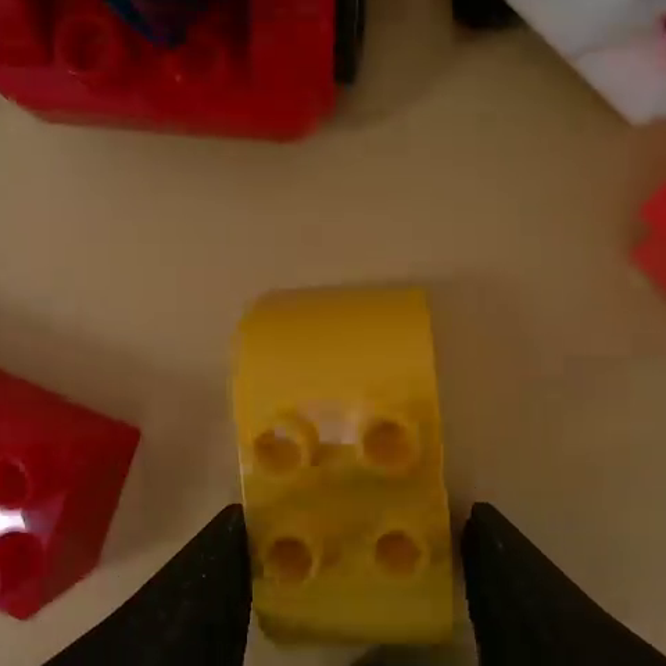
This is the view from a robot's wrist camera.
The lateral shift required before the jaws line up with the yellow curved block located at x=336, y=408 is 0.3 centimeters to the left.
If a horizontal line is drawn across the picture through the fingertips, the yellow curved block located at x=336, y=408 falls above it.
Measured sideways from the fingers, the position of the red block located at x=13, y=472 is 5.9 centimeters to the left.
